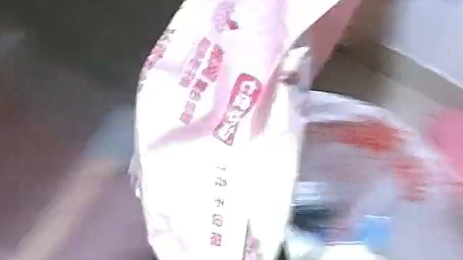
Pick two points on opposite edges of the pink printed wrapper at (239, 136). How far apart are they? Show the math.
True size ≈ 4.4 cm
Edges: (135, 100), (299, 157)
Apparent size = √((299 − 135)² + (157 − 100)²) = 174 px
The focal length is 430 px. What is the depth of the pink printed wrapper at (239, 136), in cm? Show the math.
Distance = focal length × true size ÷ apparent size = 430 × 4.4 ÷ 174 = 10.9 cm
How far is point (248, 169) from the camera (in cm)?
10.0
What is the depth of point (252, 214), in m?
0.100
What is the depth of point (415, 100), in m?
1.210
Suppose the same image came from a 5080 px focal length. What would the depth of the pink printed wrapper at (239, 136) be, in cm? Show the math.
Distance = focal length × true size ÷ apparent size = 5080 × 4.4 ÷ 174 = 128.5 cm
